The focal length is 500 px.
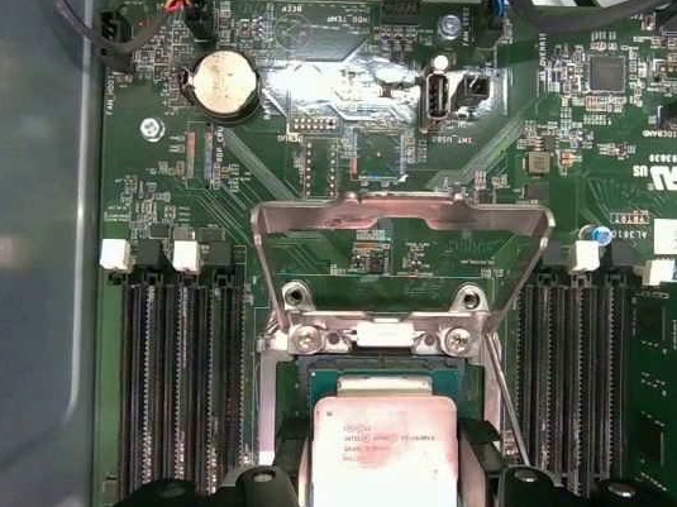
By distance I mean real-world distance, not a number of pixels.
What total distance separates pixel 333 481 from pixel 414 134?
110 millimetres

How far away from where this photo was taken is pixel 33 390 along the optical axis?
5.29 inches

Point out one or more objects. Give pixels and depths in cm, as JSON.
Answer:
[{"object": "cpu", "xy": [382, 457], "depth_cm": 14.9}]

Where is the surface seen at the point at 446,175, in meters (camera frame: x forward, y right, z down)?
(0.160, 0.035, -0.025)

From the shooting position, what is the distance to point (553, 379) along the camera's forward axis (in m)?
0.156

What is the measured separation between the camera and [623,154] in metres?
0.159

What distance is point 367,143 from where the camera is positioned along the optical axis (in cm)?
16.1

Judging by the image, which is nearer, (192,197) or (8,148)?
(8,148)

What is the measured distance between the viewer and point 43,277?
13.8cm

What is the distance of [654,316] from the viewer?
140 millimetres

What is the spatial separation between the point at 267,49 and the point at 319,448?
0.125 metres

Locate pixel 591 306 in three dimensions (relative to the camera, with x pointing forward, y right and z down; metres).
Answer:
(0.155, 0.080, 0.017)

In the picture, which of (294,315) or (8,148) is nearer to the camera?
(8,148)

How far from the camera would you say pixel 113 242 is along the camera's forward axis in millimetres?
143

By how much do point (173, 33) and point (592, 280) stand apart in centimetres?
15.5

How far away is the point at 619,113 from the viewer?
0.159 m

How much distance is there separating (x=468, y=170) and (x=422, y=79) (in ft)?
0.109
